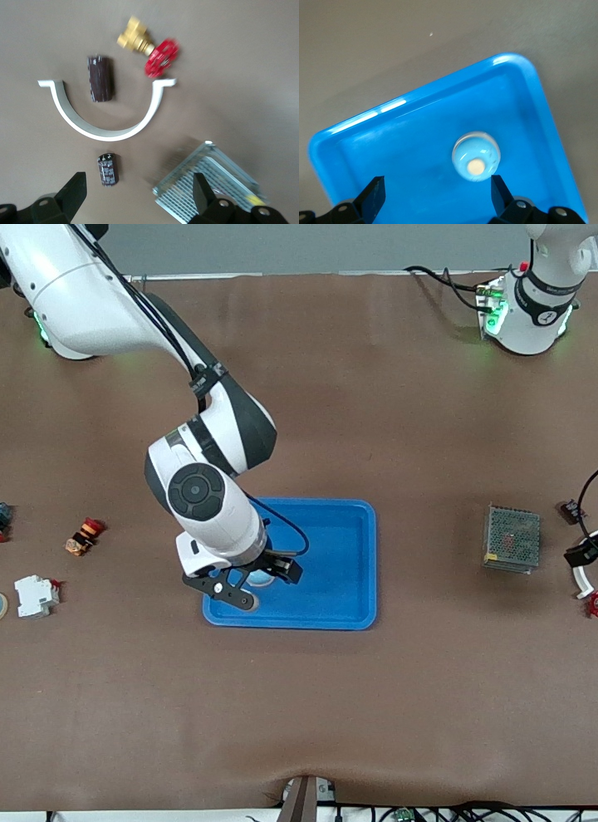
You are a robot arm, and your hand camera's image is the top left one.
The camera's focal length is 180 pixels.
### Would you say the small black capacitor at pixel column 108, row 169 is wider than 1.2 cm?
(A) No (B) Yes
(B)

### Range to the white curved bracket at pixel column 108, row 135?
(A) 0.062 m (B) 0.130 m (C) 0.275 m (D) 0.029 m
(C)

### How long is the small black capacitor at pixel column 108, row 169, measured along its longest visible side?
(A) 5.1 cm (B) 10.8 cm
(A)

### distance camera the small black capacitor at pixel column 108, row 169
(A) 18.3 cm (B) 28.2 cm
(B)

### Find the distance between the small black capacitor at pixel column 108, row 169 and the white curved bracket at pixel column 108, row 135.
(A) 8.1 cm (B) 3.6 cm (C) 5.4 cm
(C)

